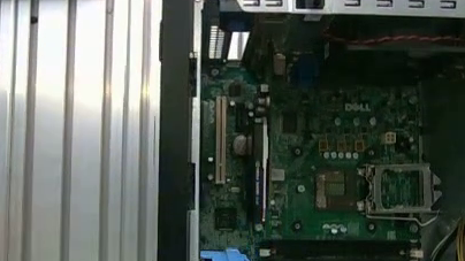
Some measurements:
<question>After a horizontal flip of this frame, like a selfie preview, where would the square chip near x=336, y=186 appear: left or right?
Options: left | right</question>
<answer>left</answer>
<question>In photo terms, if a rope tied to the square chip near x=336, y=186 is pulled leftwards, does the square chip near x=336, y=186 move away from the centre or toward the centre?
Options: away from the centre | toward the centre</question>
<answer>toward the centre</answer>
